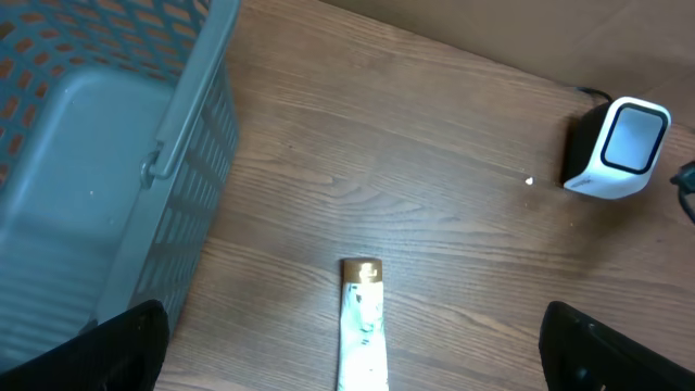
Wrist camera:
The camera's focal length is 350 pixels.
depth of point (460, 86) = 20.8 in
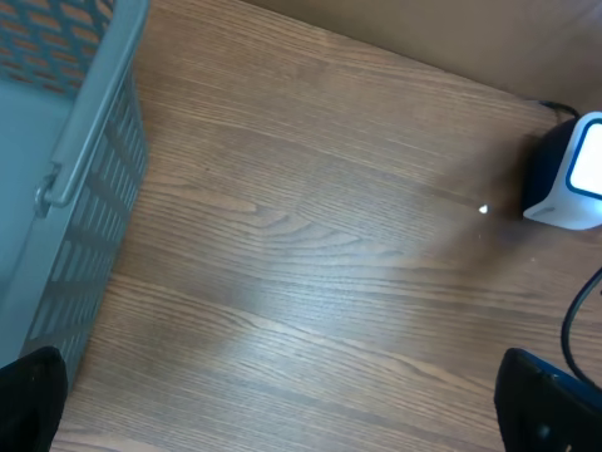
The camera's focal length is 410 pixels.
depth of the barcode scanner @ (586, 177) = 19.1 in
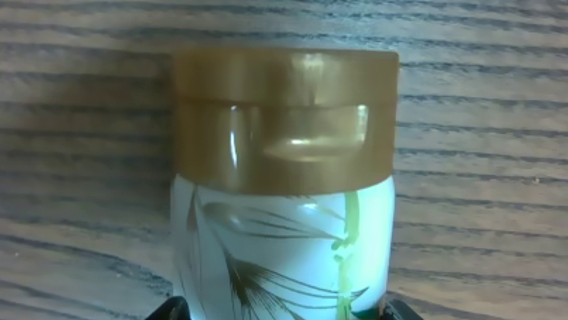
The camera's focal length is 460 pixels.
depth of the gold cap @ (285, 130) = 3.6 in
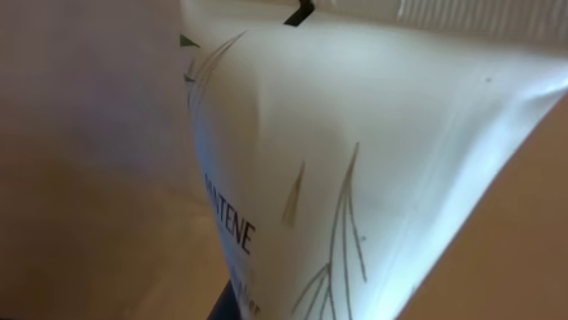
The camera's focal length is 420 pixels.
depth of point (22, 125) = 6.3 in
